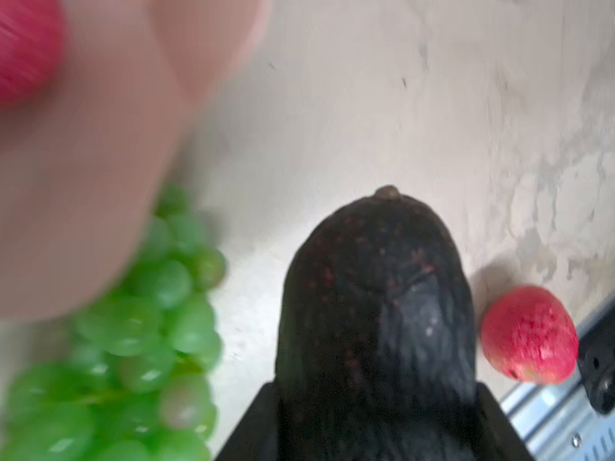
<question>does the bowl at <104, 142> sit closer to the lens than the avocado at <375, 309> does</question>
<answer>No.</answer>
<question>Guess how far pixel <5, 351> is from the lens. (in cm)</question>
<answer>That's 18.9 cm.</answer>
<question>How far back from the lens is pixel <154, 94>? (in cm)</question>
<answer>Approximately 14.7 cm.</answer>
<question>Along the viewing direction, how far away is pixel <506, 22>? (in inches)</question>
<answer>Looks like 8.7 in.</answer>
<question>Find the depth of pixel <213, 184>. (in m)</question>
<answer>Its depth is about 0.196 m.</answer>
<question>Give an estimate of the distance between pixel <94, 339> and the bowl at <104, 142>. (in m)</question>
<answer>About 0.066 m apart.</answer>
